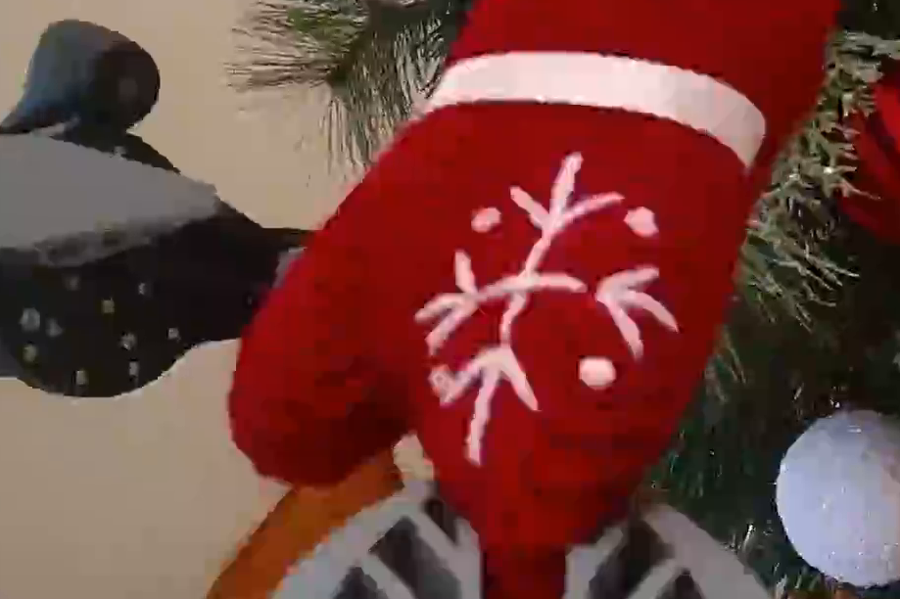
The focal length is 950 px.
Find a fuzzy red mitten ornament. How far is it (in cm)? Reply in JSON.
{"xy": [520, 280], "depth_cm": 10.5}
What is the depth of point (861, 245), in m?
0.334
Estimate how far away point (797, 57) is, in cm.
13.4
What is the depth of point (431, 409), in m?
0.103
